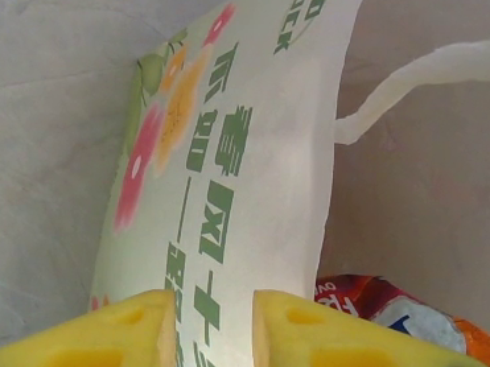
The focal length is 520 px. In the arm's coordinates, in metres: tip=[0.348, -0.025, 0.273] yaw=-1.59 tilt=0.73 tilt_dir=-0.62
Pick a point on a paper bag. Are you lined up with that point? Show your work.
Paper bag: at (489, 196)
Spot straight below the gripper: (25, 227)
Offset right in the image: about 0.174 m
Offset up in the image: about 0.018 m
Image right, in the arm's axes = (cos(yaw), sin(yaw)) = (cos(-1.59), sin(-1.59)) = (-0.019, -1.000)
Image up, in the arm's axes = (-sin(yaw), cos(yaw)) = (1.000, -0.019)
Move = offset right * image right + offset up * image up = 0.174 * (-0.019, -1.000) + 0.018 * (1.000, -0.019) = (0.015, -0.174) m
Target = tip + move = (0.348, -0.025) + (0.015, -0.174) = (0.363, -0.199) m
Length of the move = sqrt(0.015^2 + (-0.174)^2) = 0.175 m
Lined up (within 0.02 m)? 0.175 >= 0.02, so no
